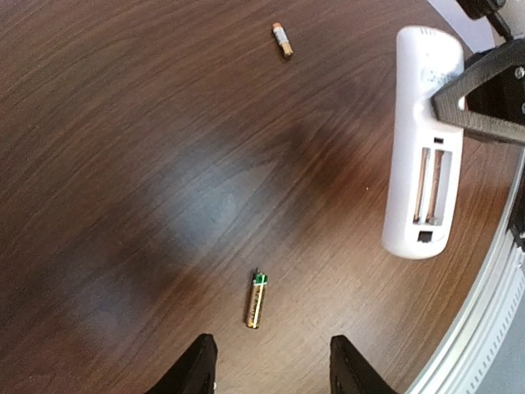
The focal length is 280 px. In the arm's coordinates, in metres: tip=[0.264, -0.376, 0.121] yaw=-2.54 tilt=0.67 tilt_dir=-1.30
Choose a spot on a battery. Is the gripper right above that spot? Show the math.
Battery: at (259, 282)
Spot straight below the gripper: (235, 303)
Error right in the picture ≈ 0.019 m
Error up in the picture ≈ 0.016 m
Picture right, in the arm's axes = (cos(yaw), sin(yaw)) = (cos(-2.54), sin(-2.54)) = (-0.824, -0.566)
Picture up, in the arm's axes = (-sin(yaw), cos(yaw)) = (0.566, -0.824)
Move = error right * picture right + error up * picture up = 0.019 * (-0.824, -0.566) + 0.016 * (0.566, -0.824) = (-0.007, -0.024) m
Target = tip + move = (0.264, -0.376) + (-0.007, -0.024) = (0.257, -0.400) m
Length of the move = sqrt((-0.007)^2 + (-0.024)^2) = 0.025 m
Lined up (within 0.02 m)? 0.025 >= 0.02, so no
